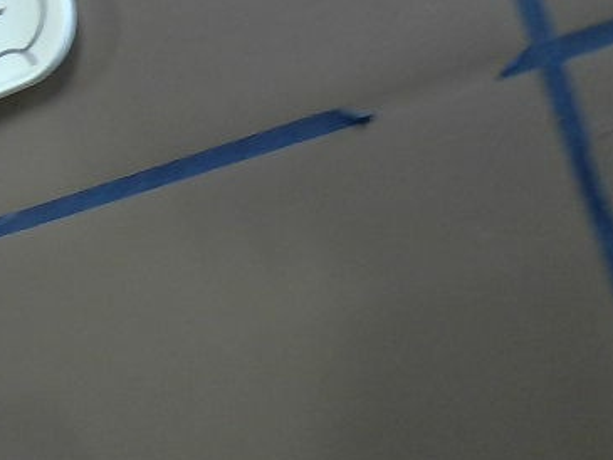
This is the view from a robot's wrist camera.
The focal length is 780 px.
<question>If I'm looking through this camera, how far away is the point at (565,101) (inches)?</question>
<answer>12.3 in</answer>
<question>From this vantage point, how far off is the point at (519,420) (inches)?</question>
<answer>12.7 in</answer>
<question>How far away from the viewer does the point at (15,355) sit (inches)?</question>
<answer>15.0 in</answer>
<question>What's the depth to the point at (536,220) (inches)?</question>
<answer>12.5 in</answer>
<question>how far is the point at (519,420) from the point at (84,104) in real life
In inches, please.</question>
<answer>9.3 in</answer>
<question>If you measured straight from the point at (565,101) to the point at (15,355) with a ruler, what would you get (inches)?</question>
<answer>11.0 in</answer>
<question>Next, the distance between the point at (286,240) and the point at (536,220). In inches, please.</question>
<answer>4.0 in</answer>
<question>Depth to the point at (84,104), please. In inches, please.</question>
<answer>14.3 in</answer>
